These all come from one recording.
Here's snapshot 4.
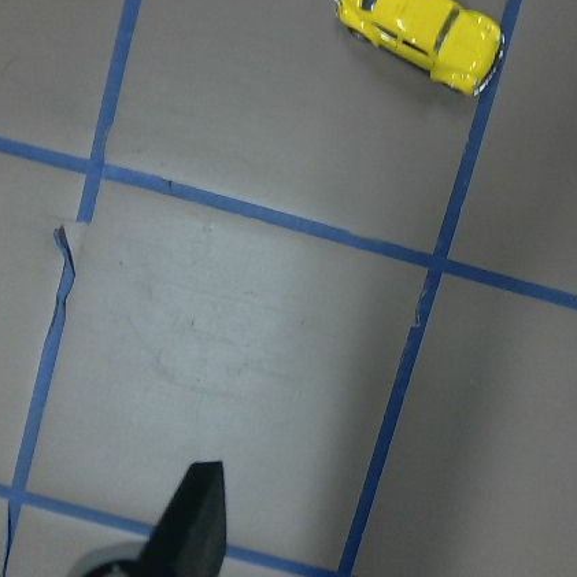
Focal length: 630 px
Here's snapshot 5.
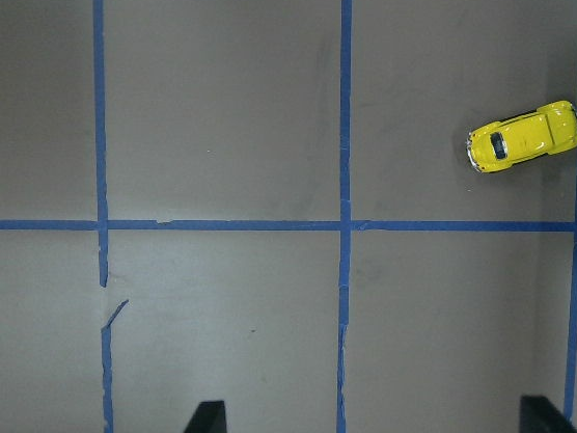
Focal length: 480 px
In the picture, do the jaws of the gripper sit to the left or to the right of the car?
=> Left.
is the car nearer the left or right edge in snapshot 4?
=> Right.
